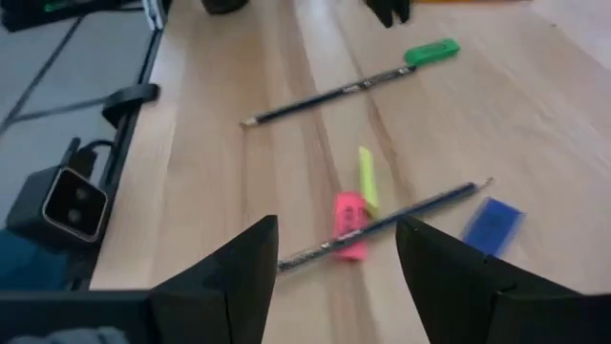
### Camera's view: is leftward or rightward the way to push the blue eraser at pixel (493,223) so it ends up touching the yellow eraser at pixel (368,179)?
leftward

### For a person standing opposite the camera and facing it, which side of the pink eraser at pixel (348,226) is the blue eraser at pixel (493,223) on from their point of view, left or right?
left

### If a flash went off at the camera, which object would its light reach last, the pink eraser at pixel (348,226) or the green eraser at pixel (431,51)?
the green eraser

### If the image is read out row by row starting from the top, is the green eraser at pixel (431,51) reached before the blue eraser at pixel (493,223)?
yes

